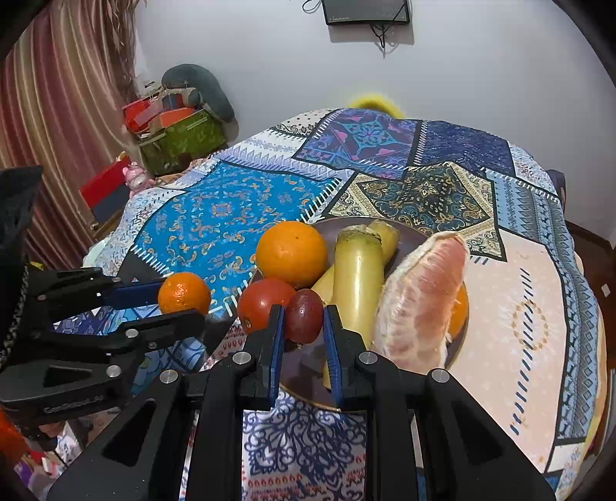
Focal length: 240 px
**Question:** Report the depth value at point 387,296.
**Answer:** 12.4 cm

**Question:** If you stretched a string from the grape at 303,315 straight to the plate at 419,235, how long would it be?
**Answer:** 16.8 cm

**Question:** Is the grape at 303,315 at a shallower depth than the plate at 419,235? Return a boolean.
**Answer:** true

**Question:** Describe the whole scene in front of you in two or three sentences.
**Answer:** A surface covered with a patchwork-patterned cloth, much of it blue, holds a dark round plate with orange, red and yellow fruit and a peeled citrus segment. My black gripper reaches in from the bottom and left, with a small dark red fruit between its fingertips and a small orange fruit near its left side. Behind are a pale wall, a striped curtain on the left, and a pile of colourful items, including something green and something red.

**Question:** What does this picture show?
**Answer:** My gripper is holding a small dark red fruit that looks like a grape in front of a plate of fruit on a patchwork-patterned cloth.

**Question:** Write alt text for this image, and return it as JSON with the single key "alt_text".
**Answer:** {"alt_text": "A black robotic gripper holds a small dark red fruit above a plate of assorted fruit on a colourful patterned cloth."}

